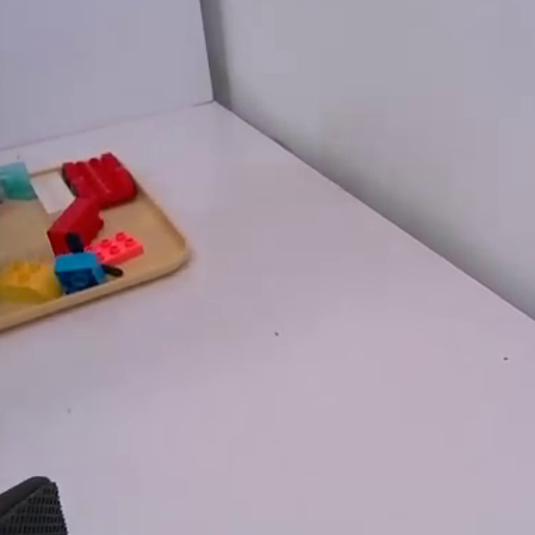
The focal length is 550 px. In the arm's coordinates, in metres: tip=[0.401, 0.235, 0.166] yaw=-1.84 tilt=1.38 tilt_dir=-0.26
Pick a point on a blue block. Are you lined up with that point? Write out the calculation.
Blue block: pixel (77, 271)
Going straight down, the gripper lands: below the image
Offset right in the image ≈ -0.206 m
Offset up in the image ≈ 0.319 m
Image right, in the arm's axes = (cos(yaw), sin(yaw)) = (cos(-1.84), sin(-1.84)) = (-0.266, -0.964)
Image up, in the arm's axes = (-sin(yaw), cos(yaw)) = (0.964, -0.266)
Move = offset right × image right + offset up × image up = -0.206 × (-0.266, -0.964) + 0.319 × (0.964, -0.266) = (0.362, 0.114) m
Target = tip + move = (0.401, 0.235) + (0.362, 0.114) = (0.763, 0.349) m
Length of the move = √(0.362² + 0.114²) = 0.380 m
Lined up (within 0.02 m)? 0.380 ≥ 0.02, so no
